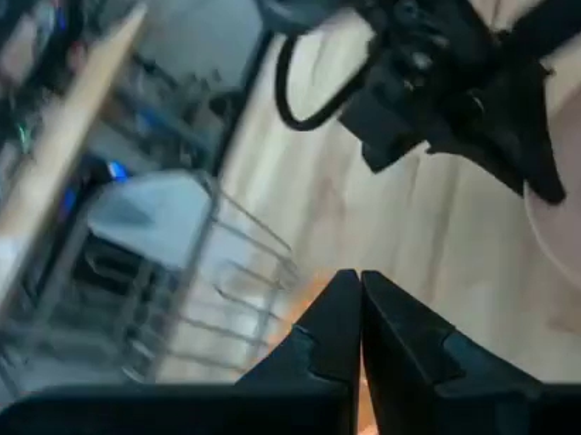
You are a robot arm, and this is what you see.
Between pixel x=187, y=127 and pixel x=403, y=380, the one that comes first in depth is pixel x=403, y=380.
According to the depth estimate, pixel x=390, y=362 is 0.08 meters from the camera.
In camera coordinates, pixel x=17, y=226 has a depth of 1.88 meters.
